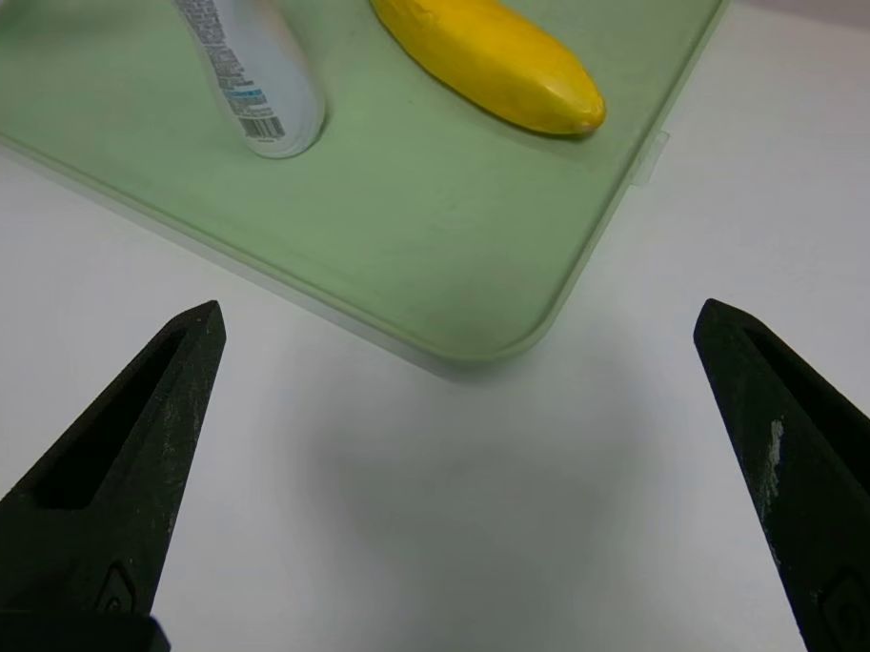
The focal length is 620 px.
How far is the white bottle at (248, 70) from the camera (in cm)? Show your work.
True span ≈ 4.0 cm
Edges: (213, 87), (300, 47)
Apparent span = √((300 − 213)² + (87 − 47)²) = 96 px
Depth = focal length × true span ÷ apparent span = 620 × 4.0 ÷ 96 = 25.8 cm
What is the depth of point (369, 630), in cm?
21.1
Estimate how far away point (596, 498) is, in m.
0.214
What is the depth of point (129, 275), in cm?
28.8
